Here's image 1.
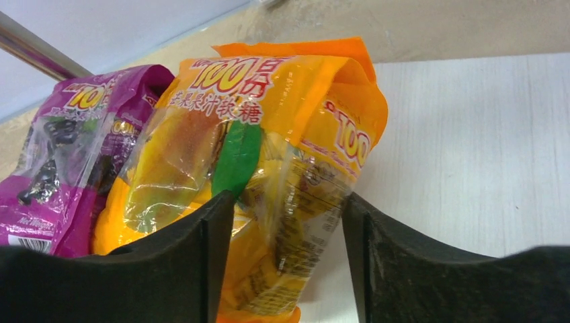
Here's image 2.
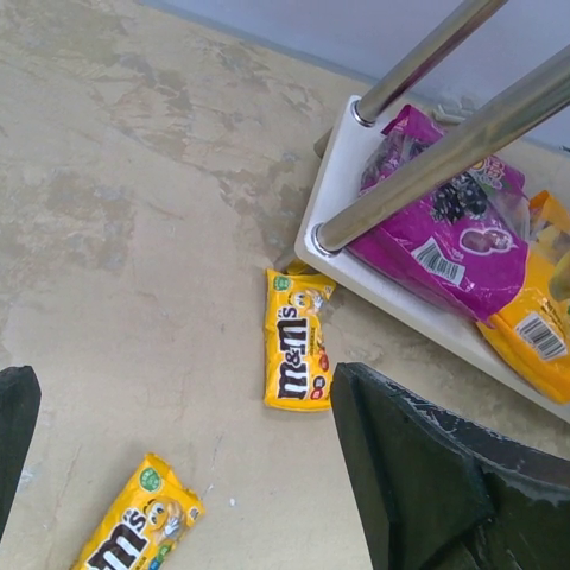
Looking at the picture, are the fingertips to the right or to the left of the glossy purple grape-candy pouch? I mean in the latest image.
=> Left
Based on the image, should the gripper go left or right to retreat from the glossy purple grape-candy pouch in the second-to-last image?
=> Right
